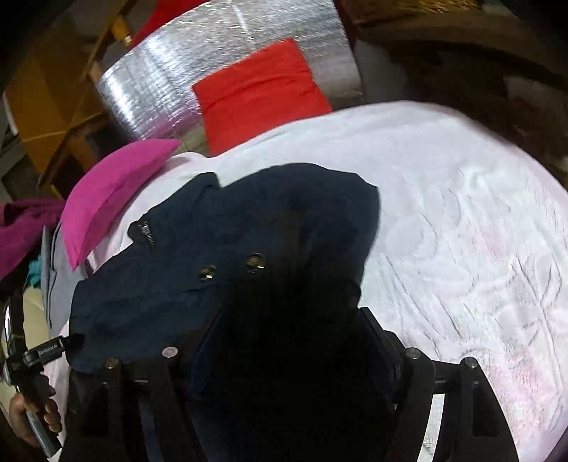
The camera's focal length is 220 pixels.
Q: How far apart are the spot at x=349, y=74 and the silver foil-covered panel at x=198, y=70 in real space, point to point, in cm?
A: 57.9
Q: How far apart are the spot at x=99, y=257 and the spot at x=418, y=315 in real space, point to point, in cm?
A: 71.1
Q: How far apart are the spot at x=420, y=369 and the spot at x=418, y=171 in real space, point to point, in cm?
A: 23.9
